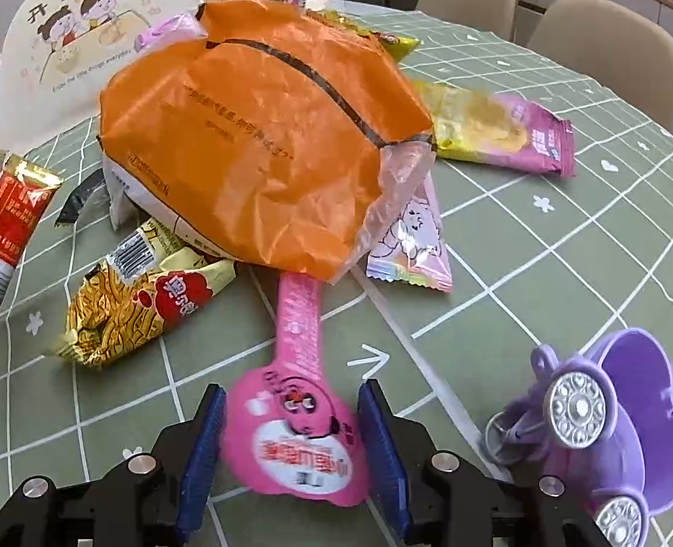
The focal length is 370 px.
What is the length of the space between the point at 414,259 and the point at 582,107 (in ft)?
0.98

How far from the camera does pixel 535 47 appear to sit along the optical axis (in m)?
0.67

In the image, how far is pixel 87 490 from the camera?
60 millimetres

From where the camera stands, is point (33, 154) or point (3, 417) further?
point (33, 154)

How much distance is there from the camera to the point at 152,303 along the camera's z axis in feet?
0.45

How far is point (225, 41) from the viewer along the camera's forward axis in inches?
5.57

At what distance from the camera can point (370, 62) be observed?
0.15 meters

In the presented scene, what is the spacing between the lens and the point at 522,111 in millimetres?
215

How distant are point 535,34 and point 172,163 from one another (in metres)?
0.93

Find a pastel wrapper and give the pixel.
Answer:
[411, 247]

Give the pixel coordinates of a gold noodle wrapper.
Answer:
[135, 307]

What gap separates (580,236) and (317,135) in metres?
0.15

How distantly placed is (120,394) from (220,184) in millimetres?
97

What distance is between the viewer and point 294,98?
14.3cm

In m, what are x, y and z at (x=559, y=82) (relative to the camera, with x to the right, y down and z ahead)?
(0.257, -0.217, 0.323)

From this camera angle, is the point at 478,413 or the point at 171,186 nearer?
the point at 478,413

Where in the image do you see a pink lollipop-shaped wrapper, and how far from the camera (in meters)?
(303, 439), 0.094 meters

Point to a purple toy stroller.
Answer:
(609, 421)

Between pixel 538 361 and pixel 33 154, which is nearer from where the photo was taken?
pixel 538 361

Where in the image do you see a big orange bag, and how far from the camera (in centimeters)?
[255, 139], 13.9 centimeters

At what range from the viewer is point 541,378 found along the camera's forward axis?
9.6 cm

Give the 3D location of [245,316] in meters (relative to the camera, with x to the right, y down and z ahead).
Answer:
(-0.039, 0.018, 0.154)
